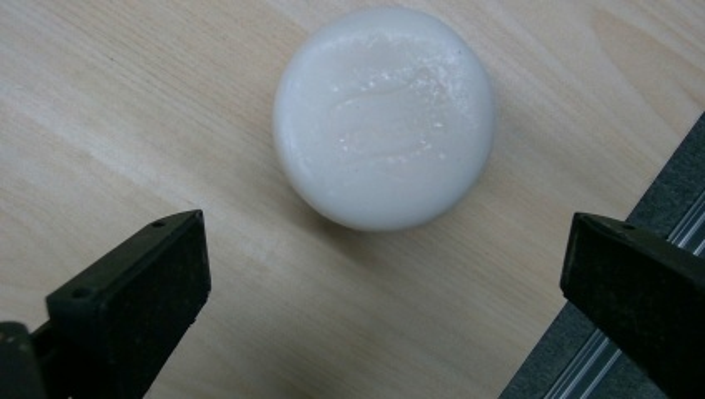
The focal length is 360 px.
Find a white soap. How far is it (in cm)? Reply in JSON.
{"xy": [384, 117], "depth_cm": 10.0}
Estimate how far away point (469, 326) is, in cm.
15.0
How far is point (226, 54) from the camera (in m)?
0.14
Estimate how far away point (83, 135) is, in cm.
13.7
